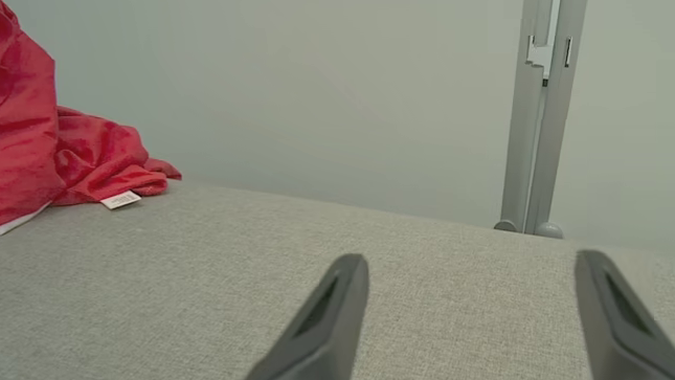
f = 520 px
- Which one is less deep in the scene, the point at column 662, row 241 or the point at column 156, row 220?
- The nearer one is the point at column 156, row 220.
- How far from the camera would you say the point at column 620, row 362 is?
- It's roughly 7.4 centimeters from the lens.
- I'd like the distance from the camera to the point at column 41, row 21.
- Depth: 97.1 centimeters.
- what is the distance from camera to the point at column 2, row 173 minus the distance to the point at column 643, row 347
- The point at column 2, row 173 is 40.1 centimeters farther back.
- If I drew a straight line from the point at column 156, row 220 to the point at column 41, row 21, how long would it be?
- About 66.1 centimeters, straight-line.
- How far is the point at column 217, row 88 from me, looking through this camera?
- Depth: 87.4 centimeters.
